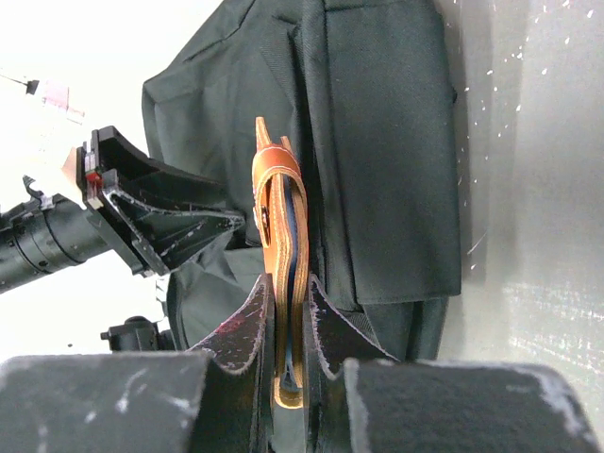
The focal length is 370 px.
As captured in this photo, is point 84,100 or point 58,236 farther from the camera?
point 84,100

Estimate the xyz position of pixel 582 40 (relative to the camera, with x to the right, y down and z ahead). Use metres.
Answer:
(0.140, -0.094, 0.182)

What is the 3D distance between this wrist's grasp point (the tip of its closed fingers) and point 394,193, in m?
0.107

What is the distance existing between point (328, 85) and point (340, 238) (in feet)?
0.312

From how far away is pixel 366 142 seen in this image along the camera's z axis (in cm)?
22.9

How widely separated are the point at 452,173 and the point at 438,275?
62mm

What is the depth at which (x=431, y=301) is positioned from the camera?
0.795ft

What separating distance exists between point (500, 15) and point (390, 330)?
0.662 feet

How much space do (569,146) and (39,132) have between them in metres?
0.298

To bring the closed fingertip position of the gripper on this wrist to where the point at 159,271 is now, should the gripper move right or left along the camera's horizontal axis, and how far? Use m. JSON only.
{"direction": "left", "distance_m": 0.112}

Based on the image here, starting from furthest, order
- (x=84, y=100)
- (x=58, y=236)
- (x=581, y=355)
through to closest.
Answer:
(x=84, y=100)
(x=58, y=236)
(x=581, y=355)

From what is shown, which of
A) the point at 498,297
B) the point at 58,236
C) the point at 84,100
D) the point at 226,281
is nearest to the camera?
the point at 498,297

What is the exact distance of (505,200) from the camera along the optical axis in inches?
8.50

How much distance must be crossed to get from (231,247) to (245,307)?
0.246 m

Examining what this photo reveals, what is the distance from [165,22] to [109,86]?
179mm

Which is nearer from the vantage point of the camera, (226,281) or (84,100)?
(226,281)

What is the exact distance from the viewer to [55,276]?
76.8 cm

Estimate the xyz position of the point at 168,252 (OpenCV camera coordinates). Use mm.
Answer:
(-109, 19, 301)

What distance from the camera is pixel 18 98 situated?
210mm

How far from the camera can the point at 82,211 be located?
270 mm

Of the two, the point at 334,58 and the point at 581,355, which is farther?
the point at 334,58

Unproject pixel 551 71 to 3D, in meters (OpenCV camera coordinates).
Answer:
(0.132, -0.084, 0.194)

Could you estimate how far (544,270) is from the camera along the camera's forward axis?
201 mm

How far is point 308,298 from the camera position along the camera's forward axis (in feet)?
0.373

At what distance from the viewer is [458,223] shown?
0.739 feet

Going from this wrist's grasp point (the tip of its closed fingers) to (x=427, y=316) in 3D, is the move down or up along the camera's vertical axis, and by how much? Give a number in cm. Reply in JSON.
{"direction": "down", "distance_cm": 3.8}

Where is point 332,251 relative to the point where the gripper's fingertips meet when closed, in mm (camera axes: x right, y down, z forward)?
(23, -6, 87)
